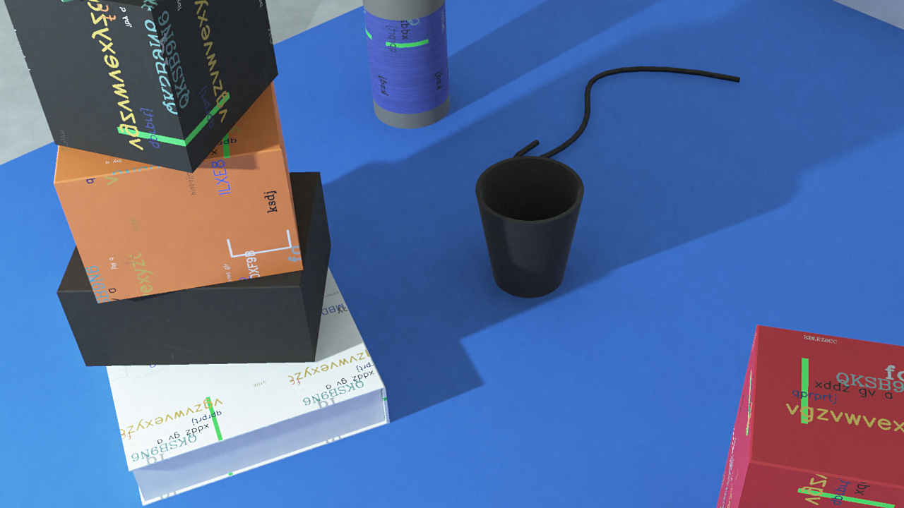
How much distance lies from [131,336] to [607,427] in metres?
0.29

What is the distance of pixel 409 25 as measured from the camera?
82.7cm

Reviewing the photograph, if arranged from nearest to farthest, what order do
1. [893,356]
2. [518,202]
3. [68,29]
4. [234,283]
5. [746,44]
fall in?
[893,356] → [68,29] → [234,283] → [518,202] → [746,44]

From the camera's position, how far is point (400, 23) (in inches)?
32.50

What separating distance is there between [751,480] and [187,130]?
1.033 ft

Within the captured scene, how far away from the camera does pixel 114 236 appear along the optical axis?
0.58m

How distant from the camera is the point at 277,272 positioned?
0.62 metres

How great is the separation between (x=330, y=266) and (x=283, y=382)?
0.474ft

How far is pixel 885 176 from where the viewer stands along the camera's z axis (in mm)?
821

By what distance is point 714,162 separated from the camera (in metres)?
0.84

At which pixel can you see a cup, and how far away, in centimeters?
(529, 244), 69.4 centimeters

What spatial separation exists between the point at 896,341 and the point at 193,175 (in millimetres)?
457

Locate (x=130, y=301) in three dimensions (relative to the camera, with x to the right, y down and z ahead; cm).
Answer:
(-18.7, 2.8, 62.0)

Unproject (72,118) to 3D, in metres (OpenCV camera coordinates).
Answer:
(-0.196, -0.070, 0.552)

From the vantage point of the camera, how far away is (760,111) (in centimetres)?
89.1

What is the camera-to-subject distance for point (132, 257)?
0.59 metres

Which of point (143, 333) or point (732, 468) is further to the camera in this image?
point (143, 333)

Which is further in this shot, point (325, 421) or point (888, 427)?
point (325, 421)
